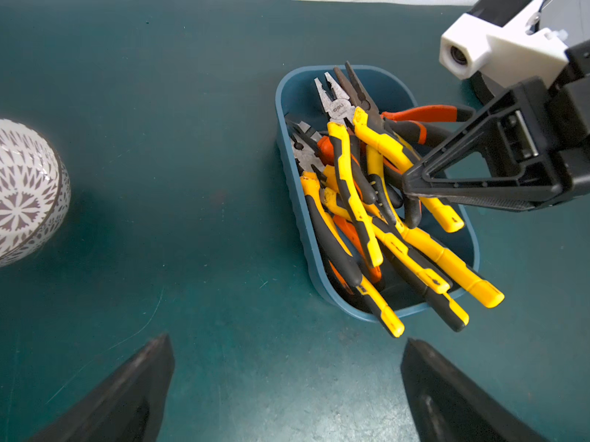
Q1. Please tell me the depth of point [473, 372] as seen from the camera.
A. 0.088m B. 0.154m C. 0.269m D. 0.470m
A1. C. 0.269m

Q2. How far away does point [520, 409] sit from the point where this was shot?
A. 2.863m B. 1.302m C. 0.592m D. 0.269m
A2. D. 0.269m

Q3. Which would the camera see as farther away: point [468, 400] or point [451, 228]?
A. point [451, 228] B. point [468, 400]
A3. A. point [451, 228]

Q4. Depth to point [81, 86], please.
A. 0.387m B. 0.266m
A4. B. 0.266m

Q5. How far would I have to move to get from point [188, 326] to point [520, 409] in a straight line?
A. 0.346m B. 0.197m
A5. A. 0.346m

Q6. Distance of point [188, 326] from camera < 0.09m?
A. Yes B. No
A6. B. No

